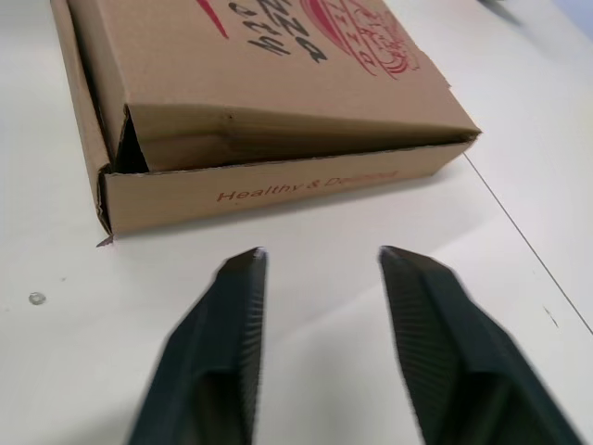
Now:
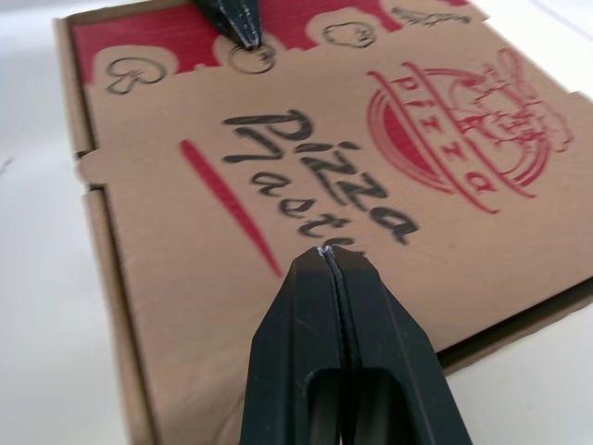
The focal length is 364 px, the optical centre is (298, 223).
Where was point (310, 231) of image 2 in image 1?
moved
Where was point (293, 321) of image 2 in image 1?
on the gripper
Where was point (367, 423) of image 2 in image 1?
on the gripper
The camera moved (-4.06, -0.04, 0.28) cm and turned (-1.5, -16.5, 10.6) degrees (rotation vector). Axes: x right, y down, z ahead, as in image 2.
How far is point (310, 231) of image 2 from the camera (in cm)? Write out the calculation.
Match in image 1: it moved, so can't triangulate
Depth ≈ 11.3 cm
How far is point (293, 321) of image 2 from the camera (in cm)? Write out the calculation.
Match in image 1: it moves with the camera, so can't triangulate
Depth ≈ 6.6 cm
